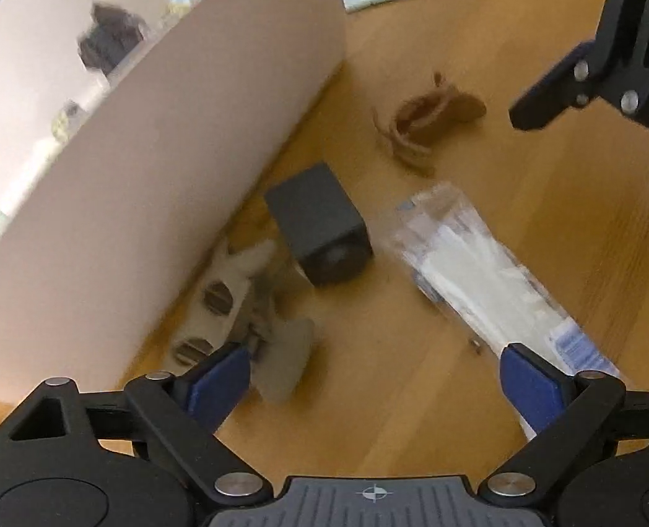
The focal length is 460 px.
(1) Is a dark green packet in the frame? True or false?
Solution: False
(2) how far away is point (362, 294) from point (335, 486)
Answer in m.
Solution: 0.144
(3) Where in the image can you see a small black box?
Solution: (321, 224)
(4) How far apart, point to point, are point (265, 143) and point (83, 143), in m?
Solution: 0.110
